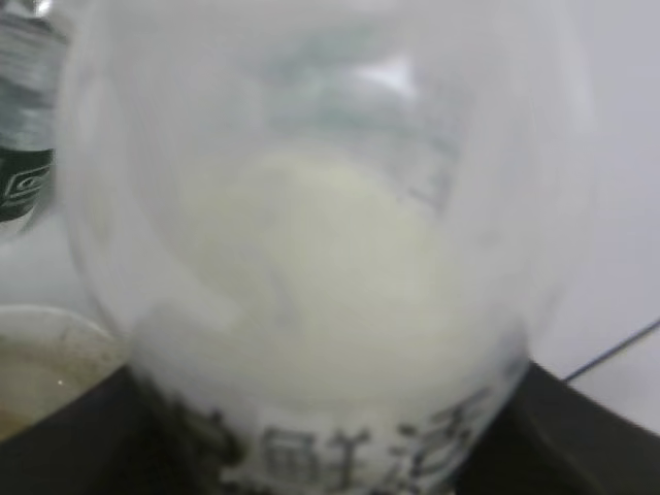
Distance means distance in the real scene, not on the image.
the spot at pixel (26, 111) / the spot at pixel (554, 413) distance: 24.6cm
distance camera to the spot at pixel (26, 111): 23.2cm
camera-to-spot at pixel (554, 413) distance: 7.6cm
depth reading for the spot at pixel (564, 265): 31.4cm
